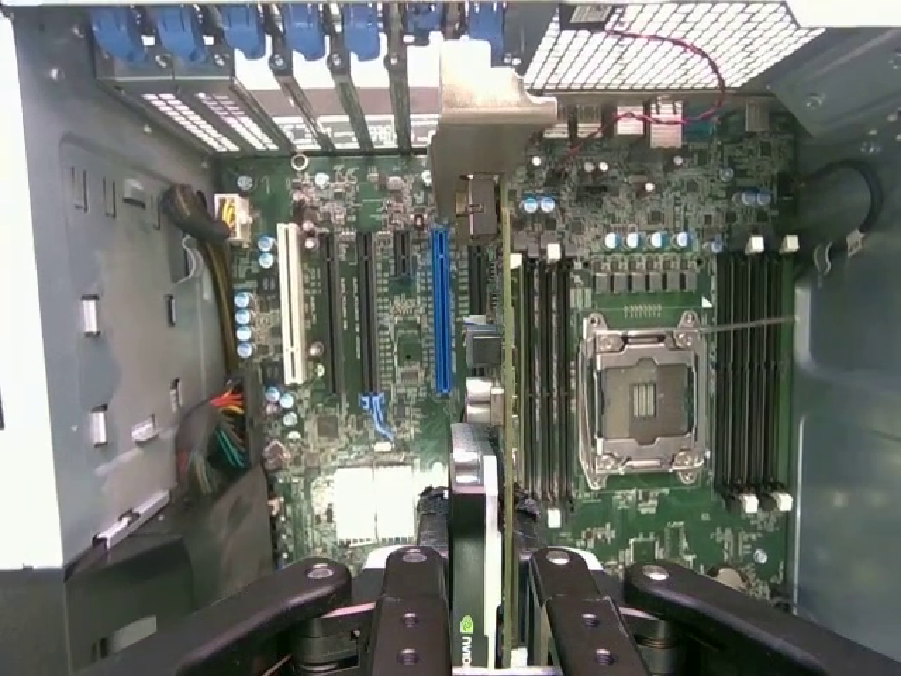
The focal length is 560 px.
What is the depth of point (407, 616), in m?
0.084
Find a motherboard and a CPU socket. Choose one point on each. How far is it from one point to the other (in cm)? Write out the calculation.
Motherboard: pixel (652, 254), depth ≈ 31.5 cm
CPU socket: pixel (642, 376), depth ≈ 31.9 cm
Offset across the image ≈ 7.0 cm
Depth offset = 31.9 - 31.5 = 0.4 cm
Total distance = √(offset across the image² + depth offset²) = √(7.0² + 0.4²) = 7.0 cm
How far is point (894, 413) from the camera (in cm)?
25.8
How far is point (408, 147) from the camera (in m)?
0.297
